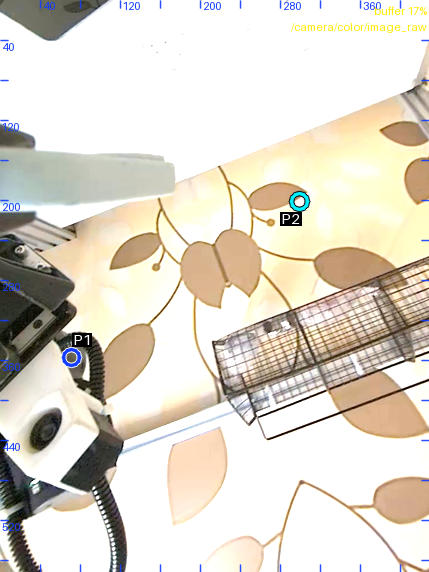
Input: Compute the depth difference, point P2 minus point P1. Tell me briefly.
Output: Roughly 444 mm farther from the camera.
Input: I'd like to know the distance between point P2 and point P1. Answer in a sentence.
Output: My estimate is 555 mm.
